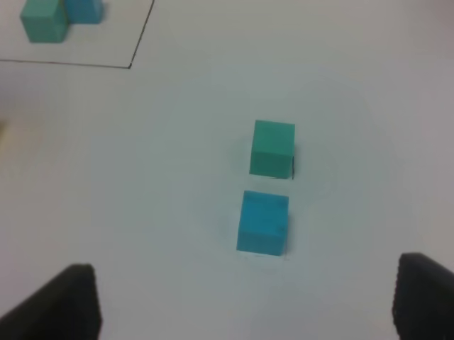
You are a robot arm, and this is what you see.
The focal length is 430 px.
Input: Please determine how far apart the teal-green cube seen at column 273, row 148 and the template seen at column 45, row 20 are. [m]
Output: 0.315 metres
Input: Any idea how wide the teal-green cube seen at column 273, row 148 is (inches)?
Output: 1.5 inches
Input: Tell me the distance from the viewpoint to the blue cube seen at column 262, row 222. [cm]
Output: 36.2 centimetres
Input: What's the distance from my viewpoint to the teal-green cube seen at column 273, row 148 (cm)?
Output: 39.9 centimetres
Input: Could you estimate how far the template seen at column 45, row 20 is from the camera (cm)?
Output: 50.2 centimetres
